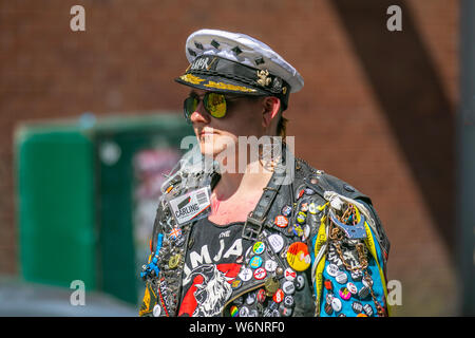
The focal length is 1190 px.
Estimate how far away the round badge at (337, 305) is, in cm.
409.8
